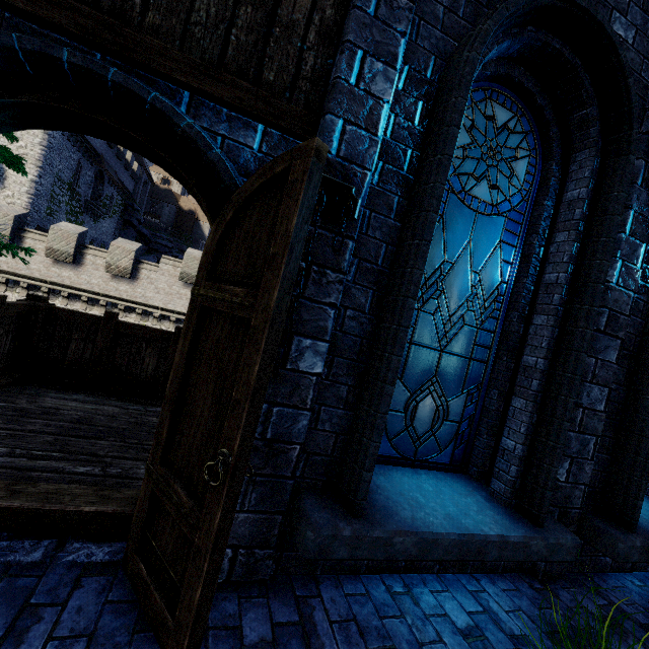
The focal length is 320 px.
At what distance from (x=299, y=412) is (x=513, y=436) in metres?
2.08

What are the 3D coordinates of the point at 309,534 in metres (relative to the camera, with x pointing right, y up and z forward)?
(-0.09, -1.28, 1.97)

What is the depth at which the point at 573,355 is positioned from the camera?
2762 millimetres

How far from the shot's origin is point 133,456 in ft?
11.1

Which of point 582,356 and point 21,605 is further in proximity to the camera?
point 582,356

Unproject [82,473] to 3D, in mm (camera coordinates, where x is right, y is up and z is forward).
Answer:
(-2181, -1339, 2926)

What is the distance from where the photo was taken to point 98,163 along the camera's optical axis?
1200 inches

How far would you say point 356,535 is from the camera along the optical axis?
206cm

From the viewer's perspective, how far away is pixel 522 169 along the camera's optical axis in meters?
3.24

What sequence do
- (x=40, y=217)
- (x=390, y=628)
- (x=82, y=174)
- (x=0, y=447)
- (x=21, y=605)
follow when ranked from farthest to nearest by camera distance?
1. (x=82, y=174)
2. (x=40, y=217)
3. (x=0, y=447)
4. (x=390, y=628)
5. (x=21, y=605)

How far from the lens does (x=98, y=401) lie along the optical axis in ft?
15.0

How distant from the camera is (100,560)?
80.8 inches

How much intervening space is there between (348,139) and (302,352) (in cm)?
146

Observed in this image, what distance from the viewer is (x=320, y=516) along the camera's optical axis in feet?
6.84

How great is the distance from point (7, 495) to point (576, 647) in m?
4.09

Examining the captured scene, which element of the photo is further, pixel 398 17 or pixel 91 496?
pixel 91 496

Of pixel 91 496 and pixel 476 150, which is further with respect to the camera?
pixel 476 150

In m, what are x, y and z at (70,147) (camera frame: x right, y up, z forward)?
(-20.79, 14.48, 26.56)

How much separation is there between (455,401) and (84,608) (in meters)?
3.07

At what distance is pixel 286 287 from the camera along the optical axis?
5.15 feet

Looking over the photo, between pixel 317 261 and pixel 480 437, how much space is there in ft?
8.18

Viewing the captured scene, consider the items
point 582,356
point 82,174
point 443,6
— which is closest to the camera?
point 443,6

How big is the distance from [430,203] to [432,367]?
5.07 ft
